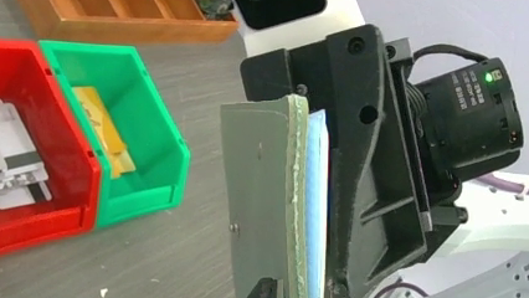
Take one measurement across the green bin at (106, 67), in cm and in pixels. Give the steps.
Physical span ~ 18.3 cm
Edge pixels: (97, 45), (150, 212)
Span in pixels = sqrt((150 - 97)**2 + (212 - 45)**2) = 175 px
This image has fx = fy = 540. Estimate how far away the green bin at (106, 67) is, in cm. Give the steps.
Distance = focal length * physical span / span in pixels = 540 * 18.3 / 175 = 56.5 cm
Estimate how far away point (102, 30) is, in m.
0.649
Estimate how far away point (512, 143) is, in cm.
30.2
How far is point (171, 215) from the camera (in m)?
0.646
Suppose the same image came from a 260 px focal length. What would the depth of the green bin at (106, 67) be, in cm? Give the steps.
Distance = focal length * physical span / span in pixels = 260 * 18.3 / 175 = 27.2 cm
